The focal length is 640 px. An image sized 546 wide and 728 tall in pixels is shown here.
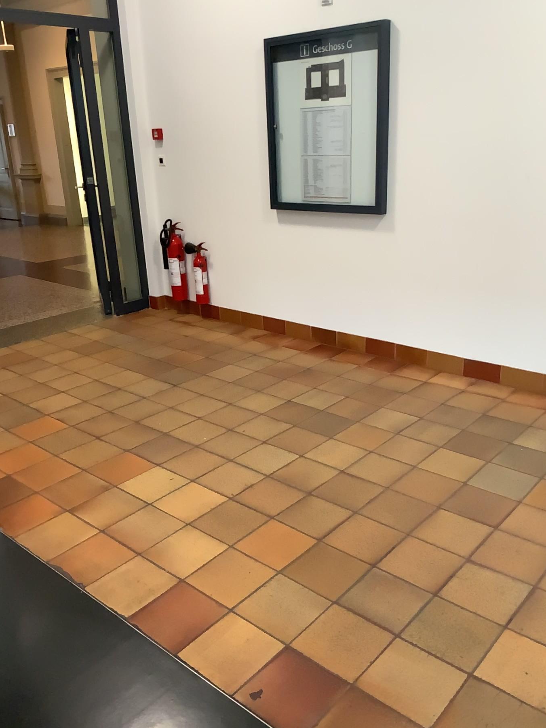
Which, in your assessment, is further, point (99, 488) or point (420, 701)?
point (99, 488)

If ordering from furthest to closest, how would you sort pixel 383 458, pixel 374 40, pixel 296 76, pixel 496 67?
pixel 296 76 > pixel 374 40 > pixel 496 67 > pixel 383 458

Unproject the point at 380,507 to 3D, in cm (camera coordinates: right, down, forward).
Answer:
(46, 61, 273)

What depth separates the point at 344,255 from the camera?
14.9 feet

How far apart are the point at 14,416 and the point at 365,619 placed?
2.50m

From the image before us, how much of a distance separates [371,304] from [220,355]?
3.72ft

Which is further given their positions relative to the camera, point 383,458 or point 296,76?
point 296,76

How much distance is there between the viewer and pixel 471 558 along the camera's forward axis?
2.38 m

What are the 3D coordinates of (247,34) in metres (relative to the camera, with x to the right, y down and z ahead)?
(-0.18, -2.31, 4.53)

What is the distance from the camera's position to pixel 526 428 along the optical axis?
11.1 ft

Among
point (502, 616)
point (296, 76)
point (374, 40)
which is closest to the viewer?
point (502, 616)

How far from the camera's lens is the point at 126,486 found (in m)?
2.95

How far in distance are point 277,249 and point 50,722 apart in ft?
12.1

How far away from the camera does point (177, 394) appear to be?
13.0 feet

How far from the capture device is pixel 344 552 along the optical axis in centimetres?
245

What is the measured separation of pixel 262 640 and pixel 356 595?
38 centimetres

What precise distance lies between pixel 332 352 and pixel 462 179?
1470 millimetres

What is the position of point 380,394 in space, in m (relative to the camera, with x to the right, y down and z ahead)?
(0.65, 0.19, 3.89)

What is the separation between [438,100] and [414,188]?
522 mm

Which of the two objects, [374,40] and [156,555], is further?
[374,40]

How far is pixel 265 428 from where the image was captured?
3490 millimetres

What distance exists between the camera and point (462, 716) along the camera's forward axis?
1755 millimetres

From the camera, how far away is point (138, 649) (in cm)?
202
